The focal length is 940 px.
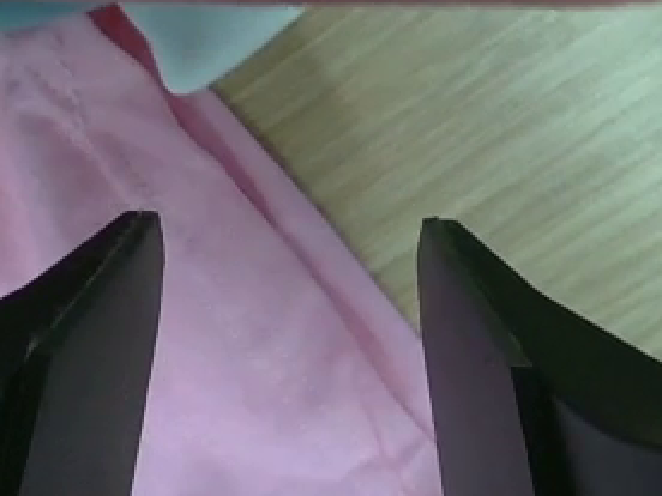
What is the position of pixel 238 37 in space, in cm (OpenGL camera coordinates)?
(-1.7, 3.9, -17.0)

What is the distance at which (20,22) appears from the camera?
0.511 ft

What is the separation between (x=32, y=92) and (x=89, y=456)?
0.098 m

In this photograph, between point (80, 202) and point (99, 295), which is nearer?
point (99, 295)

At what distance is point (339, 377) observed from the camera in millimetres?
208

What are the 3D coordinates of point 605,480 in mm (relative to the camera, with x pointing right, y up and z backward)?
(17, -14, -60)

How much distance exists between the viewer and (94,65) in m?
0.178

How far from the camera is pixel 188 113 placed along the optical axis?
0.182 meters

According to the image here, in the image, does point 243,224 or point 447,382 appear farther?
point 243,224

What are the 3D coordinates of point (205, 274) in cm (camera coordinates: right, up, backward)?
(-2.6, -0.5, -19.7)

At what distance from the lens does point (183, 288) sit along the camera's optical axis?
197 millimetres

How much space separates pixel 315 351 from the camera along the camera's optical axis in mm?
205

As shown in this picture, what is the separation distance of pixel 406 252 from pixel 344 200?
18 millimetres

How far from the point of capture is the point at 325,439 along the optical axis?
214mm

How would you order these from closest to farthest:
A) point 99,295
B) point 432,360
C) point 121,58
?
point 99,295, point 432,360, point 121,58

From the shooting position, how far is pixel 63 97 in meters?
0.180

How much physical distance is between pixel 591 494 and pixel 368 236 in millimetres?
133

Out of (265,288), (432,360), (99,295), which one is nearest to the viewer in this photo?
(99,295)

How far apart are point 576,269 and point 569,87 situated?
3.9cm

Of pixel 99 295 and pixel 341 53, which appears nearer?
pixel 99 295

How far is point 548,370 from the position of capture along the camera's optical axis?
0.285ft

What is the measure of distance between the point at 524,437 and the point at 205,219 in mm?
121

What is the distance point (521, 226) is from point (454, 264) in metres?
0.080
